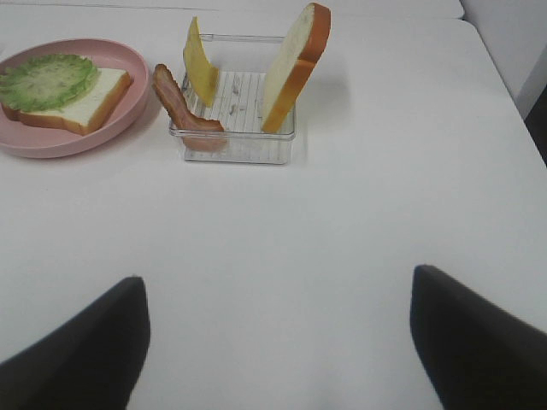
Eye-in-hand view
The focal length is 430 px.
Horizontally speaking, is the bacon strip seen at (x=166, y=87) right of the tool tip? no
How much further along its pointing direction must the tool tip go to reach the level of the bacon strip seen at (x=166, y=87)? 0.347 m
